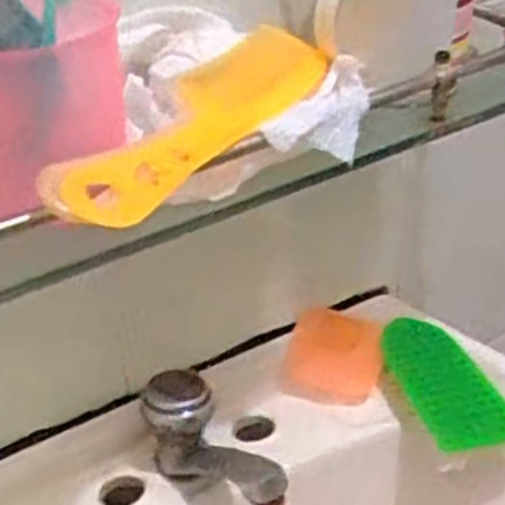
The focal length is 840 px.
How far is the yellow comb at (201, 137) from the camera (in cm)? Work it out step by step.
Edge pixels: (61, 218), (314, 45)
True size ~ 15.3 cm
Size in the image = sqrt((314 - 61)**2 + (218 - 45)**2) = 306 px
Depth = focal length * true size / size in the image = 840 * 15.3 / 306 = 42.0 cm
